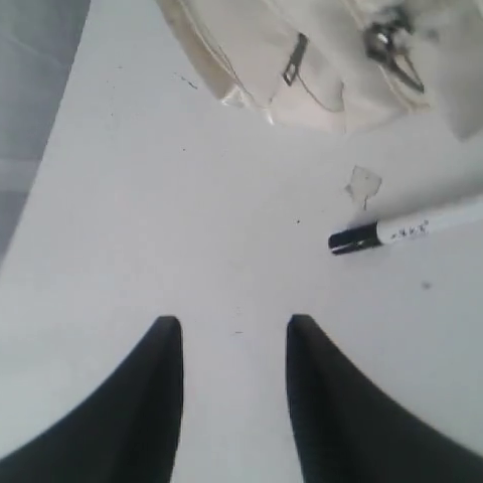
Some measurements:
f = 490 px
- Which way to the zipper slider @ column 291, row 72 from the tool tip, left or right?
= right
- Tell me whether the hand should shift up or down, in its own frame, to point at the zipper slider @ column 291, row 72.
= up
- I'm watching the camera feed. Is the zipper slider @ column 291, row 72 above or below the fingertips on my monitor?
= above
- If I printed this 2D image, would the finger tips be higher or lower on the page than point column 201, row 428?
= higher
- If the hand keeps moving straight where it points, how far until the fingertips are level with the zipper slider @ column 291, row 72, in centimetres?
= 16.9
